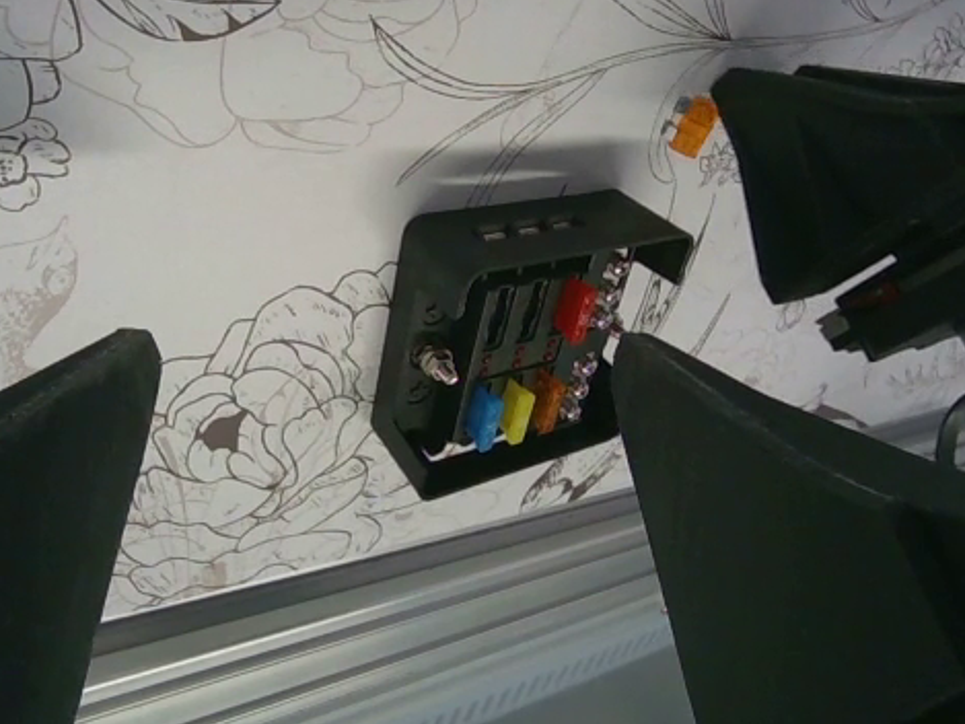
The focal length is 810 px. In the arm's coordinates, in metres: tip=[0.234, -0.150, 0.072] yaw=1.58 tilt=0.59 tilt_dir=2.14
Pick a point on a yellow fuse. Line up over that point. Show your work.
Yellow fuse: pixel (519, 400)
Where the gripper would land: (229, 190)
Offset right in the image: about 0.074 m
Offset up in the image: about -0.079 m
Image right, in the arm's axes = (cos(yaw), sin(yaw)) = (cos(1.58), sin(1.58)) = (-0.009, 1.000)
Image up, in the arm's axes = (-sin(yaw), cos(yaw)) = (-1.000, -0.009)
Move = offset right * image right + offset up * image up = 0.074 * (-0.009, 1.000) + (-0.079) * (-1.000, -0.009) = (0.078, 0.075) m
New position = tip + move = (0.234, -0.150) + (0.078, 0.075) = (0.312, -0.075) m
Distance to move = sqrt(0.078^2 + 0.075^2) = 0.108 m
Lined up before moving (within 0.02 m)? 0.108 >= 0.02, so no
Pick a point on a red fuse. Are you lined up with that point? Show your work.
Red fuse: pixel (579, 299)
Where the gripper would land: (229, 190)
Offset right in the image: about 0.093 m
Offset up in the image: about -0.047 m
Image right, in the arm's axes = (cos(yaw), sin(yaw)) = (cos(1.58), sin(1.58)) = (-0.009, 1.000)
Image up, in the arm's axes = (-sin(yaw), cos(yaw)) = (-1.000, -0.009)
Move = offset right * image right + offset up * image up = 0.093 * (-0.009, 1.000) + (-0.047) * (-1.000, -0.009) = (0.046, 0.093) m
New position = tip + move = (0.234, -0.150) + (0.046, 0.093) = (0.280, -0.057) m
Distance to move = sqrt(0.046^2 + 0.093^2) = 0.104 m
Lined up (within 0.02 m)? 0.104 >= 0.02, so no
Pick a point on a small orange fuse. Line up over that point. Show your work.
Small orange fuse: pixel (698, 122)
Where the gripper would land: (229, 190)
Offset right in the image: about 0.163 m
Offset up in the image: about -0.015 m (measured parallel to the ground, though from here the point appears above the landing spot)
Image right, in the arm's axes = (cos(yaw), sin(yaw)) = (cos(1.58), sin(1.58)) = (-0.009, 1.000)
Image up, in the arm's axes = (-sin(yaw), cos(yaw)) = (-1.000, -0.009)
Move = offset right * image right + offset up * image up = 0.163 * (-0.009, 1.000) + (-0.015) * (-1.000, -0.009) = (0.014, 0.163) m
New position = tip + move = (0.234, -0.150) + (0.014, 0.163) = (0.248, 0.013) m
Distance to move = sqrt(0.014^2 + 0.163^2) = 0.164 m
Lined up before moving (within 0.02 m)? 0.164 >= 0.02, so no
